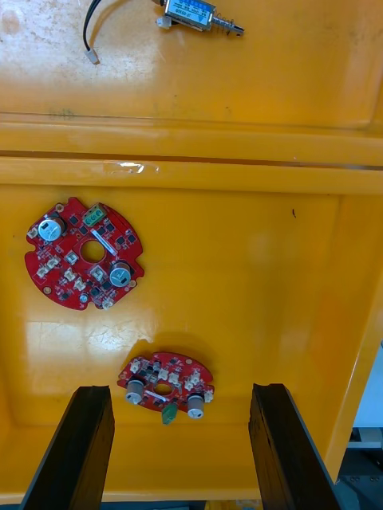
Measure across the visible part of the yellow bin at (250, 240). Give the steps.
Real size ≈ 39.6 cm
Edge pixels: (191, 29), (191, 498)
Size in the image = 498 − 29 = 469 px
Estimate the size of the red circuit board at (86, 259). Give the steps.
Real size ≈ 9.3 cm
Edge pixels: (47, 211), (120, 299)
Size in the image = √((120 − 47)² + (299 − 211)²) = 114 px
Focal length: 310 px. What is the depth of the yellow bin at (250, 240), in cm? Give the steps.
Distance = focal length × real size / size in the image = 310 × 39.6 / 469 = 26.2 cm
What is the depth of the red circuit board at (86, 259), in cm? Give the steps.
Distance = focal length × real size / size in the image = 310 × 9.3 / 114 = 25.3 cm
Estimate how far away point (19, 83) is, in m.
0.217
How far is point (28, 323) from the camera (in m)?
0.289
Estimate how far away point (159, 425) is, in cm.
34.6
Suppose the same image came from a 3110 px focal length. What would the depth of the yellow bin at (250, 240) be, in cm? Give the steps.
Distance = focal length × real size / size in the image = 3110 × 39.6 / 469 = 262.6 cm
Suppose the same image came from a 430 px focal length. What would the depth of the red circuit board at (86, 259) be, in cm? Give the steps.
Distance = focal length × real size / size in the image = 430 × 9.3 / 114 = 35.1 cm
